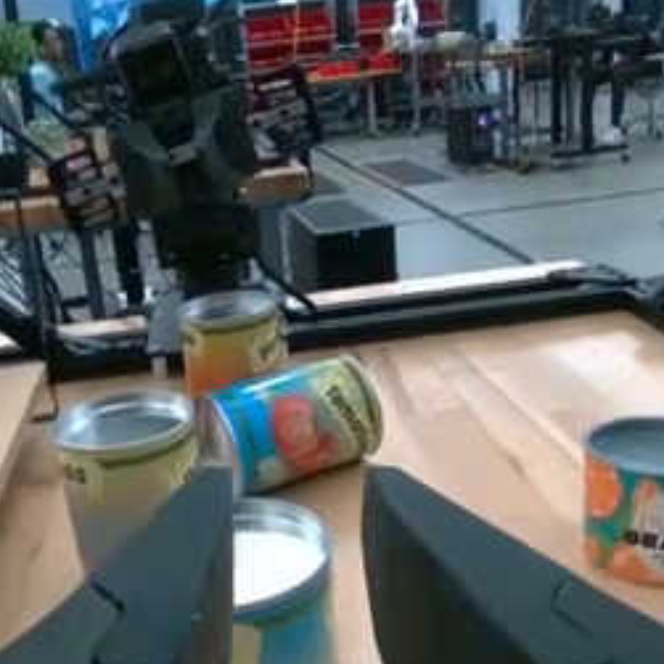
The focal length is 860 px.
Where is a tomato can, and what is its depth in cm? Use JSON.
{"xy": [294, 421], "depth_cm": 50.3}
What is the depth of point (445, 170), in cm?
474.6
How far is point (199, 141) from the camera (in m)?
0.52
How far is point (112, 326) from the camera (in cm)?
90.2
